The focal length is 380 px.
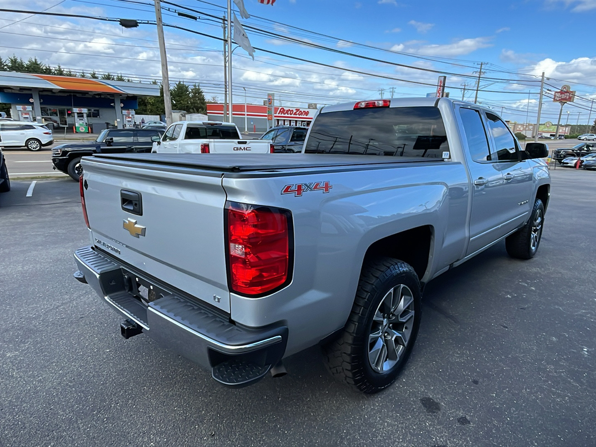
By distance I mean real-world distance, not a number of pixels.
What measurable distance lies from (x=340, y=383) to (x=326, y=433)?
0.35 meters

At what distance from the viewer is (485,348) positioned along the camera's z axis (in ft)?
9.62

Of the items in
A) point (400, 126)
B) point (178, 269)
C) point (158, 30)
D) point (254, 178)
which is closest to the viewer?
point (254, 178)

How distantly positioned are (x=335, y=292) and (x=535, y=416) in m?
1.50

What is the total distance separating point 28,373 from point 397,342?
252 cm

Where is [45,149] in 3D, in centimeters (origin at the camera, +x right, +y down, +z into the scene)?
(-1501, -442, 2371)

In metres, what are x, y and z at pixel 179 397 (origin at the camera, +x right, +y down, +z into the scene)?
(-0.75, 1.10, 2.45)

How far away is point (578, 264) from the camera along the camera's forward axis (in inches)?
193

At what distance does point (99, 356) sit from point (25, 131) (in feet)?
80.4

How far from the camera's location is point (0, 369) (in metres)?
2.75

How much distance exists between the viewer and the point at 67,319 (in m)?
3.43

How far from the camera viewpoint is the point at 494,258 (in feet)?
16.8

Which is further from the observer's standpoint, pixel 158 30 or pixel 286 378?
pixel 158 30

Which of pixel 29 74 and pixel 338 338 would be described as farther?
pixel 29 74

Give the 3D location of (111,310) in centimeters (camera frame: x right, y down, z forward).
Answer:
(-171, 80, 361)

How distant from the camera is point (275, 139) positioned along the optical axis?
1571 cm

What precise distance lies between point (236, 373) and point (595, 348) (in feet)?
9.64

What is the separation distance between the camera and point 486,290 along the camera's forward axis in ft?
13.2

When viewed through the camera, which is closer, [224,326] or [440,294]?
[224,326]

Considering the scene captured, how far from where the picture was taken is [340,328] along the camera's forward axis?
214 centimetres

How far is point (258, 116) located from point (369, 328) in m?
66.2

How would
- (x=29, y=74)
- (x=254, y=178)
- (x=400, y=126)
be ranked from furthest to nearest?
(x=29, y=74) → (x=400, y=126) → (x=254, y=178)

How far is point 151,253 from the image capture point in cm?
227
